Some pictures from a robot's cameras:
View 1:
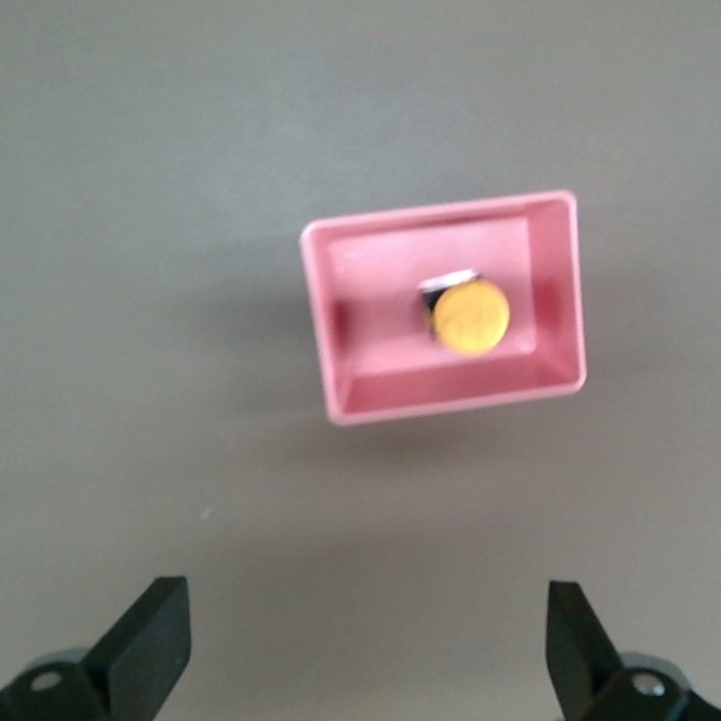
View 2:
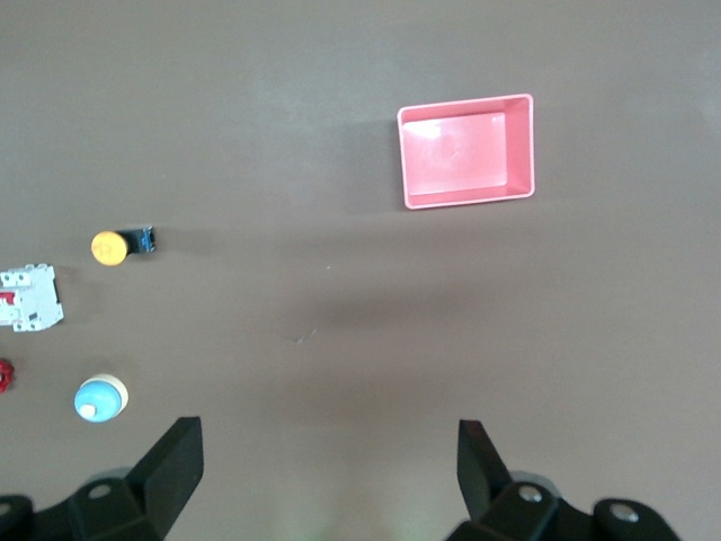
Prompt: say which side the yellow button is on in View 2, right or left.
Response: left

